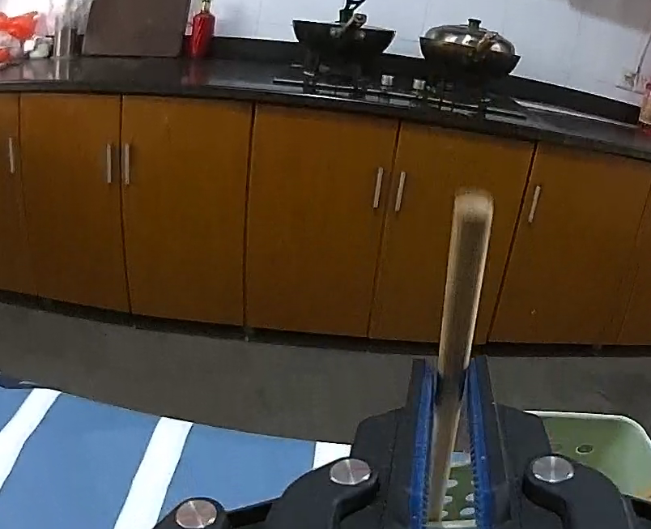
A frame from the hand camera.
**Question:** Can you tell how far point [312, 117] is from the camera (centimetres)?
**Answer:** 124

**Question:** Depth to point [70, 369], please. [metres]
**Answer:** 1.32

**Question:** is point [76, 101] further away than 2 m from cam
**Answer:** No.

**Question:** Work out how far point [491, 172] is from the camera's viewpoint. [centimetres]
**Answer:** 128

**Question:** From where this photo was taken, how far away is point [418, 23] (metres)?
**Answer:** 1.61

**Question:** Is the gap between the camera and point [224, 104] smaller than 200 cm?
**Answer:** Yes.

